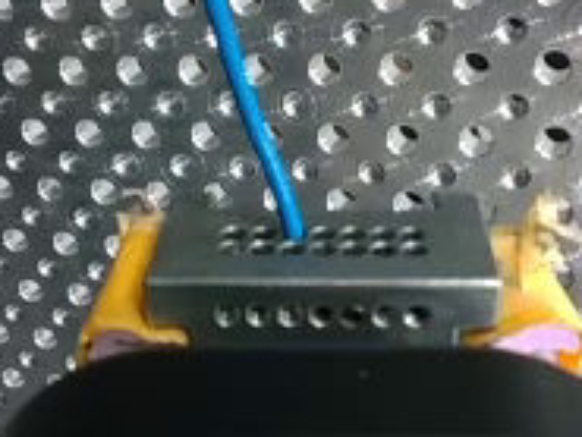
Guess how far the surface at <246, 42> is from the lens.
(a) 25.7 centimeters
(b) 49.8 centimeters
(a) 25.7 centimeters
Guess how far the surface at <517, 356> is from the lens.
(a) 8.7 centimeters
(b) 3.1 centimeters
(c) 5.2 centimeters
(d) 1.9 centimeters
(a) 8.7 centimeters
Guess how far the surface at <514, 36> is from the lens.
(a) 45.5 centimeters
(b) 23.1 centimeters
(b) 23.1 centimeters
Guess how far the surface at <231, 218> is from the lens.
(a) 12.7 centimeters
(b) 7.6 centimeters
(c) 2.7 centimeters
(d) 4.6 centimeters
(a) 12.7 centimeters
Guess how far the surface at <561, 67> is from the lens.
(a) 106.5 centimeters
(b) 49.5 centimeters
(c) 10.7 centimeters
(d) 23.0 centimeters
(d) 23.0 centimeters
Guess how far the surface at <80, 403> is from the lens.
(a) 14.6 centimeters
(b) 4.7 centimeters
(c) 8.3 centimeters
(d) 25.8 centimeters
(c) 8.3 centimeters
